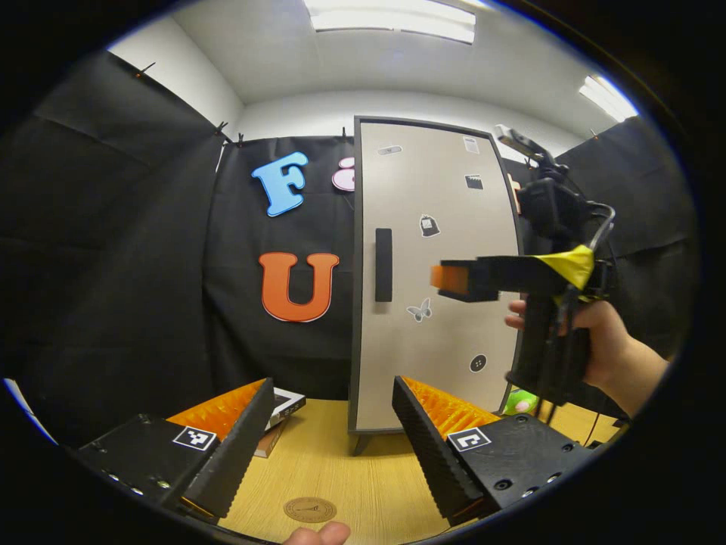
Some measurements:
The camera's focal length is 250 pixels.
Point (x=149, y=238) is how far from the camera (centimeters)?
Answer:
54.7 cm.
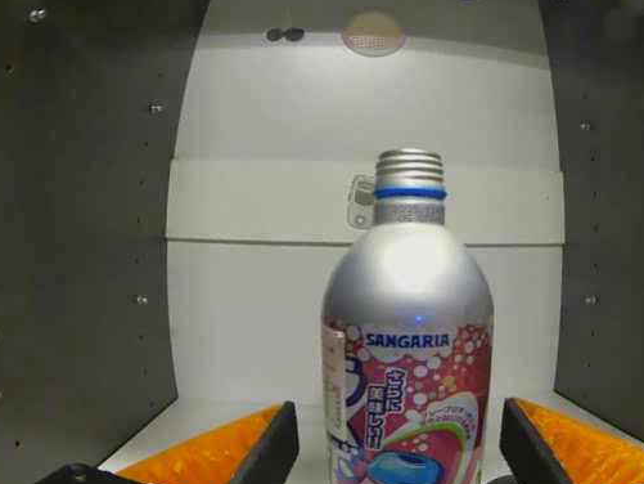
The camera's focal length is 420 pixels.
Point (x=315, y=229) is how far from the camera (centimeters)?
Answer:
31.3 cm.
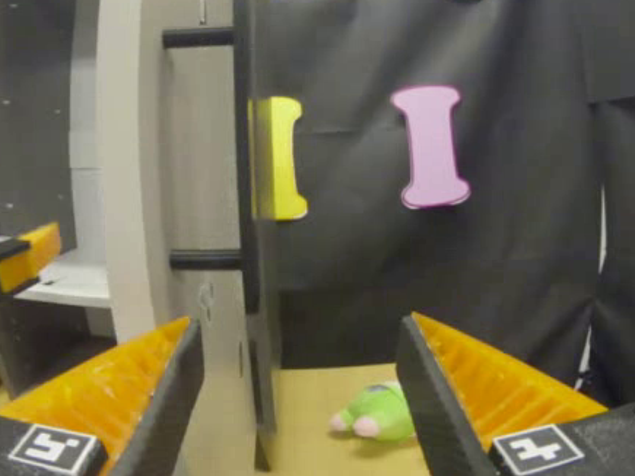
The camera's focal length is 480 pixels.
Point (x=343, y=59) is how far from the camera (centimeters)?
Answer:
96.5 cm.
